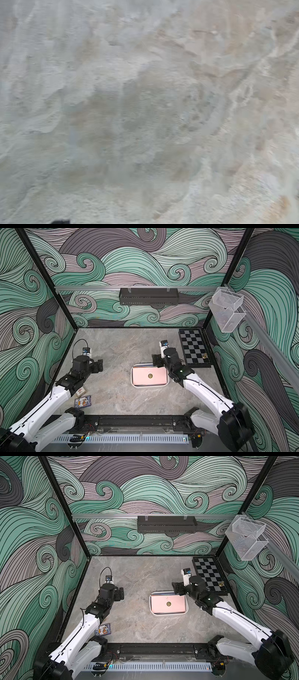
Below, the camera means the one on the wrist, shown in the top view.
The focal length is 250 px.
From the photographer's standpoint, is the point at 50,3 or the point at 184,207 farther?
the point at 50,3

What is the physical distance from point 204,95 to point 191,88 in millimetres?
18

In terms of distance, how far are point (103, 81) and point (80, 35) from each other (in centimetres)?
7.6

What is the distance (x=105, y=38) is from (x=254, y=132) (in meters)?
0.227

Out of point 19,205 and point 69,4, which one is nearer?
point 19,205

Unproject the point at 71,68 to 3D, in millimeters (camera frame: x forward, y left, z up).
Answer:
(334, 97, 54)

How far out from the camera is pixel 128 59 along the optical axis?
33.4 centimetres

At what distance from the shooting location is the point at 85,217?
280mm

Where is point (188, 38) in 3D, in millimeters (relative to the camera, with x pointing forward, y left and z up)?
(339, -56, 96)

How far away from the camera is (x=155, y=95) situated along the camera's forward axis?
1.027 ft

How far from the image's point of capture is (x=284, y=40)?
0.330m

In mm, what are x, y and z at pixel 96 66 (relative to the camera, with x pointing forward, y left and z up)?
(333, 66, 57)

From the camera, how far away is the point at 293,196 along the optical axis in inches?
10.22

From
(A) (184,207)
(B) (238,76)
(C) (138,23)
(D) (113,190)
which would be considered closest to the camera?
(A) (184,207)

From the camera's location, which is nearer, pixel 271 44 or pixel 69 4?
pixel 271 44

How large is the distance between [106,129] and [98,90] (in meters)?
0.049

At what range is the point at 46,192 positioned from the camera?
0.962ft

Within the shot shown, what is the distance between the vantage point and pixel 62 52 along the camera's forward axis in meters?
0.344

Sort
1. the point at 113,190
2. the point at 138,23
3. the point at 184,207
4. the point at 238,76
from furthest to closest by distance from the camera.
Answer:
the point at 138,23 → the point at 238,76 → the point at 113,190 → the point at 184,207

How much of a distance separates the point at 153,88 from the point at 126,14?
0.119 m

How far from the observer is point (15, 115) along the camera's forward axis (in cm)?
32.0

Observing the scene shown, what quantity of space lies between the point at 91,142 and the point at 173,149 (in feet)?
0.313

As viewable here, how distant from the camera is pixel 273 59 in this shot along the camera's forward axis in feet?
1.052
